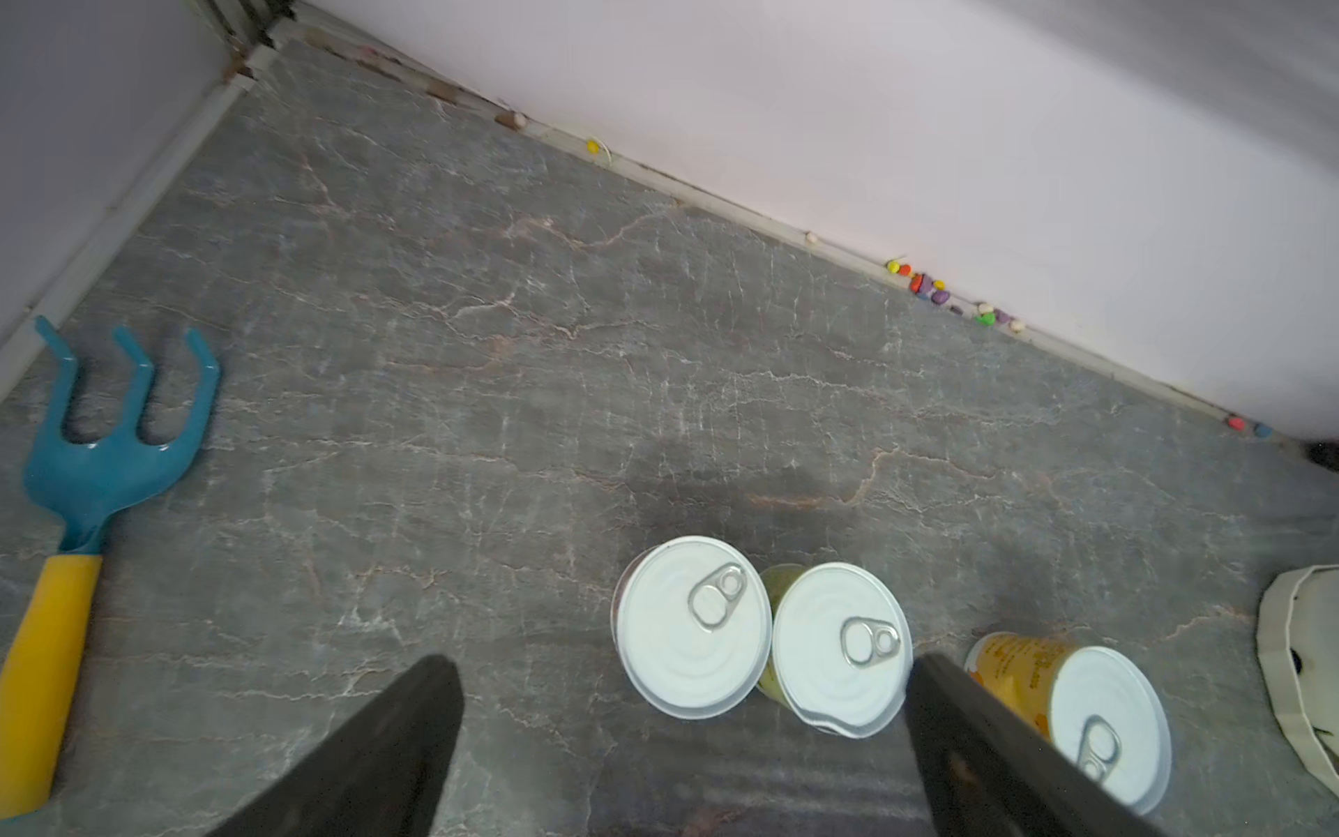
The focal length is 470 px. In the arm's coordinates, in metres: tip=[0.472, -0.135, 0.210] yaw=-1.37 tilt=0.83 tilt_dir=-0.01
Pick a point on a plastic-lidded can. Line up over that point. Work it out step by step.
Plastic-lidded can: at (690, 614)
Where the gripper would land: (612, 626)
Error right in the image ≈ 0.037 m
Error up in the image ≈ 0.005 m
Image right, in the arm's axes = (cos(yaw), sin(yaw)) = (cos(-1.37), sin(-1.37)) = (0.199, -0.980)
Image up, in the arm's axes = (-sin(yaw), cos(yaw)) = (0.980, 0.199)
Move = error right × image right + error up × image up = 0.037 × (0.199, -0.980) + 0.005 × (0.980, 0.199) = (0.012, -0.035) m
Goal = tip + move = (0.472, -0.135) + (0.012, -0.035) = (0.484, -0.170) m
Distance to move = √(0.012² + (-0.035)²) = 0.037 m
Already lined up (within 0.02 m)? 0.037 ≥ 0.02, so no
